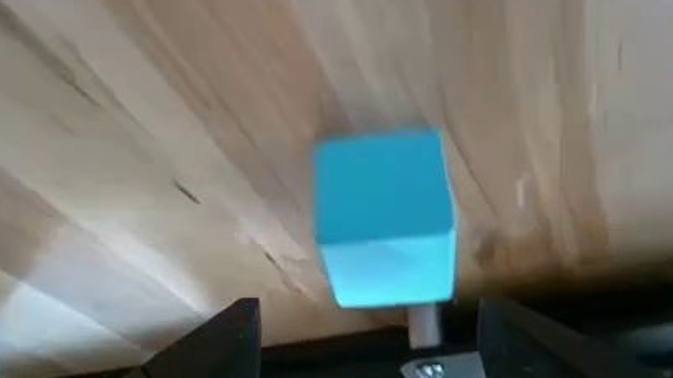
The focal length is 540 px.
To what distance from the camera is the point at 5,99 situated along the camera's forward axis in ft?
0.400

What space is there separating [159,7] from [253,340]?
0.214 feet

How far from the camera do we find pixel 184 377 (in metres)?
0.070

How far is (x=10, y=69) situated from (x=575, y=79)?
123 mm

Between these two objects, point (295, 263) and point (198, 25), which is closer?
point (198, 25)

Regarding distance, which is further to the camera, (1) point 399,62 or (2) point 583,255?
(2) point 583,255

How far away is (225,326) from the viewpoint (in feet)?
0.292

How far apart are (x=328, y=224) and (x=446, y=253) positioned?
0.025 meters

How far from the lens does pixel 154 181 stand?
14.6 cm

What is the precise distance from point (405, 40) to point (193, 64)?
4.5cm

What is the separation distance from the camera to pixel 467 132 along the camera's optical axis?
0.136 m

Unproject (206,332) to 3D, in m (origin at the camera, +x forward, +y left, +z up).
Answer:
(0.087, 0.021, -0.024)

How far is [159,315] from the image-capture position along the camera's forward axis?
8.20 inches

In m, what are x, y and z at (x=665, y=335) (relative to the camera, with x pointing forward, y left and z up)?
(0.166, -0.102, -0.046)

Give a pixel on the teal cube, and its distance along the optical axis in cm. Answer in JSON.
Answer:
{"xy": [382, 219], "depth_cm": 11.1}

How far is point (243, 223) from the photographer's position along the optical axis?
16.4cm

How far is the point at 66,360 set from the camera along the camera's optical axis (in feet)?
0.789

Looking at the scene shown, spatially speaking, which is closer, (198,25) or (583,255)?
(198,25)
